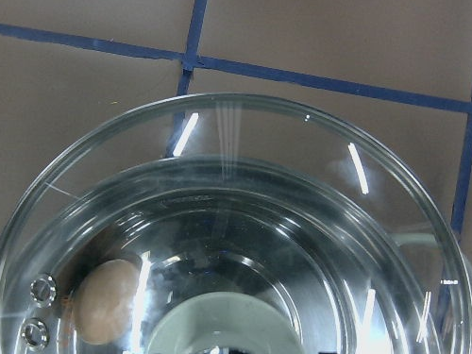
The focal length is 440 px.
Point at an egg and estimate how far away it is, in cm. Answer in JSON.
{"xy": [104, 298], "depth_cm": 23.1}
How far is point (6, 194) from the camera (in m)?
0.350
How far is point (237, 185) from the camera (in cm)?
22.0
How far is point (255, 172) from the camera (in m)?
0.217
